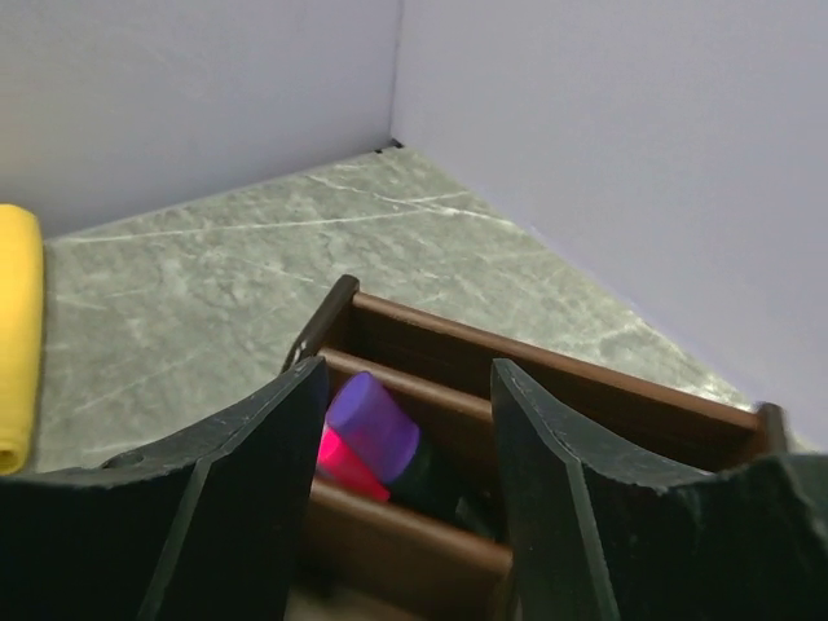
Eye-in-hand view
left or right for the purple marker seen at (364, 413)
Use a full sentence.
In this image, the purple marker seen at (364, 413) sits on the gripper's left.

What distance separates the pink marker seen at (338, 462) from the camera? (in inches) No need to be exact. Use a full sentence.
From where the picture was taken, the pink marker seen at (338, 462) is about 7 in away.

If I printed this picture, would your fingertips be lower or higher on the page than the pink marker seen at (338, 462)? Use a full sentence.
The fingertips are higher in the picture.

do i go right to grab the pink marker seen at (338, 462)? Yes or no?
no

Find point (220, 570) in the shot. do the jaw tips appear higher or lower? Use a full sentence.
In the shot, the jaw tips appear higher than point (220, 570).

